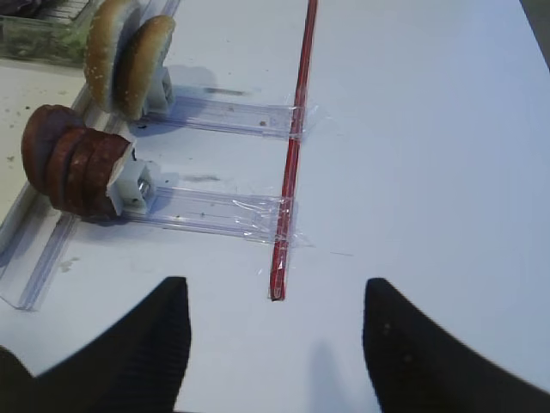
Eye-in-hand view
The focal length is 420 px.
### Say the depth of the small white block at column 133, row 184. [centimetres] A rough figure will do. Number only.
30

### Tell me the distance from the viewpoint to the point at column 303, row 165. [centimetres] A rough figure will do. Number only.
37

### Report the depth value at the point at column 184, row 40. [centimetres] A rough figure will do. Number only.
47

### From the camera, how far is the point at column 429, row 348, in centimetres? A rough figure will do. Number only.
8

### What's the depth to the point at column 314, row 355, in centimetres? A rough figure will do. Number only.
27

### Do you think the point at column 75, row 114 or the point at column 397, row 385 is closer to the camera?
point at column 397, row 385

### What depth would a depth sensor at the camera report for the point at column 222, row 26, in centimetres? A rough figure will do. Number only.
48

